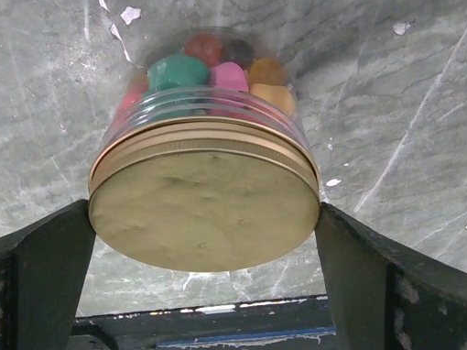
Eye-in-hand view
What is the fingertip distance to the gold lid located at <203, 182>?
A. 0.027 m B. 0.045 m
A
